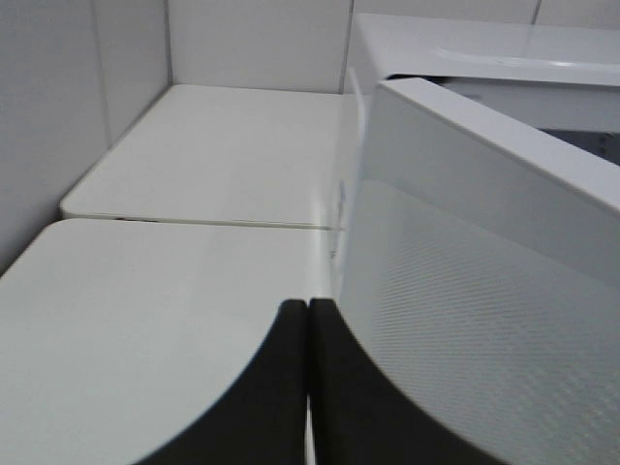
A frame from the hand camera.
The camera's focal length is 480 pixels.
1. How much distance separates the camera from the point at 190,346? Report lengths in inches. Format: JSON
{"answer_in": 15.5}
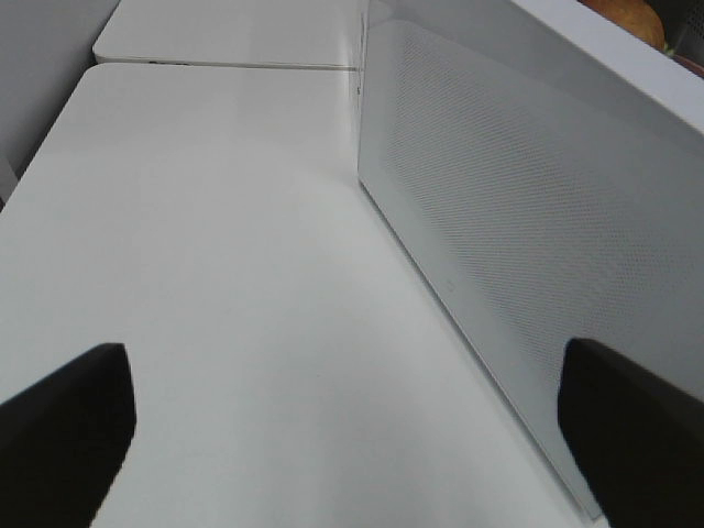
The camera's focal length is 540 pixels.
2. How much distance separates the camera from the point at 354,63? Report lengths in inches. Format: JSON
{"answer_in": 25.8}
